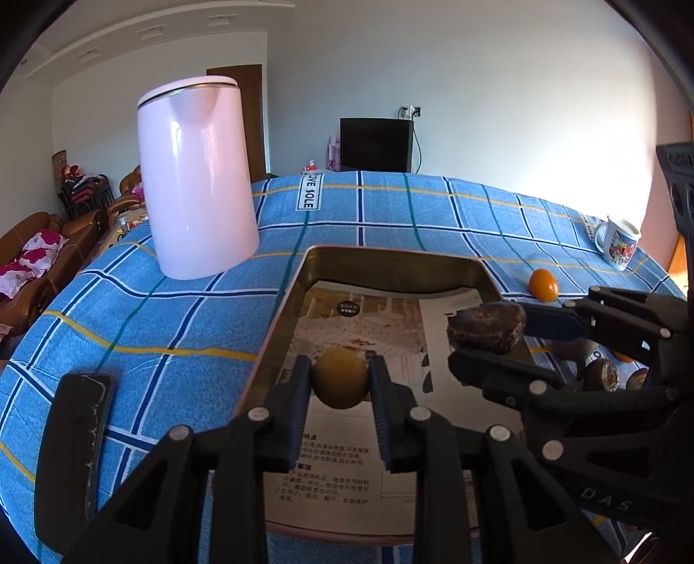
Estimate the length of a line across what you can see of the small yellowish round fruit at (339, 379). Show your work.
Actual size ≈ 2.7 cm
Edges: (338, 409), (341, 347)
Size in pixels = √((341 − 338)² + (409 − 347)²) = 62 px
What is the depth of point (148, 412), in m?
0.130
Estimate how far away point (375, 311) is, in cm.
21.9
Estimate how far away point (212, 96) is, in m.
0.175
